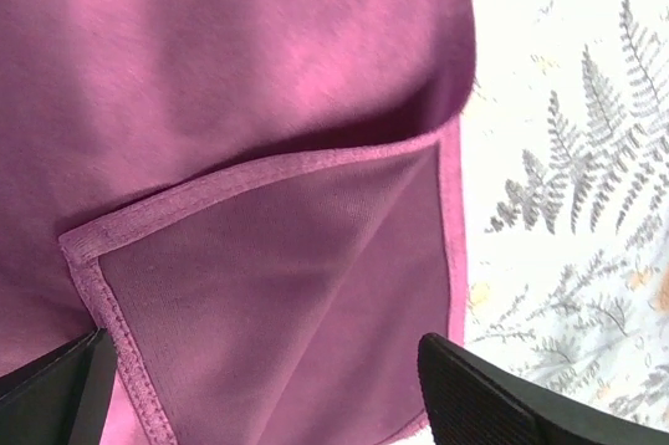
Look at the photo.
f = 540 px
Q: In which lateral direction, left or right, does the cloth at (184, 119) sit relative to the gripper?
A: left
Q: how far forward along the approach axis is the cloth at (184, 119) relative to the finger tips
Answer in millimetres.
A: 33 millimetres
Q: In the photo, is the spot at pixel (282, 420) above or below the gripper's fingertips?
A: below
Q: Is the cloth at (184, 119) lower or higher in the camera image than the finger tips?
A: higher
